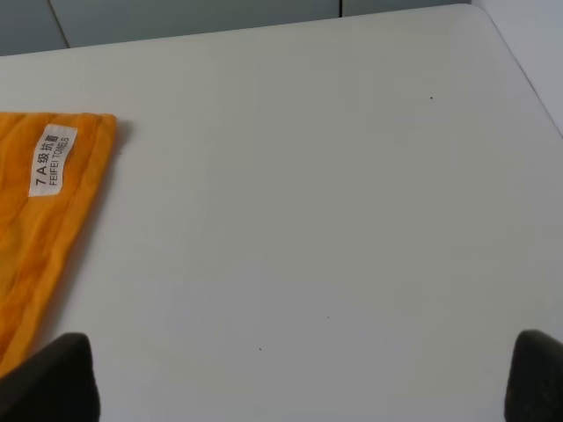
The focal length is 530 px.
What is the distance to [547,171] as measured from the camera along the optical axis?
0.494 m

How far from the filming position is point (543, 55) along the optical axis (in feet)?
1.788

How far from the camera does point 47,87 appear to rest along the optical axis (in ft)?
1.954

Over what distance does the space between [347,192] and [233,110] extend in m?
0.158

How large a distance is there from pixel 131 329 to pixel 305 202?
17.9 cm

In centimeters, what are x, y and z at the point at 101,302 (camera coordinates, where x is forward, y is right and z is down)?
(41.7, -14.1, 7.0)

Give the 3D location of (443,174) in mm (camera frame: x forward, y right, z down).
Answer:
(491, 146, -35)

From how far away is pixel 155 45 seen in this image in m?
0.633

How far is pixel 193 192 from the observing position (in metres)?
0.485

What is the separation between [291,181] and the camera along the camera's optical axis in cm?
49.0

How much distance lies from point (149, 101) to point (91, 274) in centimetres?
21.6

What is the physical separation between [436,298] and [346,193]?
0.398ft

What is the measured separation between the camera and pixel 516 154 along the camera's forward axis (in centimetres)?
50.6

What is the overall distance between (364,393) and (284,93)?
32.2 cm

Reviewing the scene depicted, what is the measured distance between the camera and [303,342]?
0.396 metres

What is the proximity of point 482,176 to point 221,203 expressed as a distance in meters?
0.238

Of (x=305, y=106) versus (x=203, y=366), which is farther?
(x=305, y=106)

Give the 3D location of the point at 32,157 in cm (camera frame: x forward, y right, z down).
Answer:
(52.2, -24.3, -5.3)

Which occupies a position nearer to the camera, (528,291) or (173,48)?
(528,291)

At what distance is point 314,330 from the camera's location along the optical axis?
0.402 m

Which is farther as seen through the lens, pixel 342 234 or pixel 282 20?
pixel 282 20
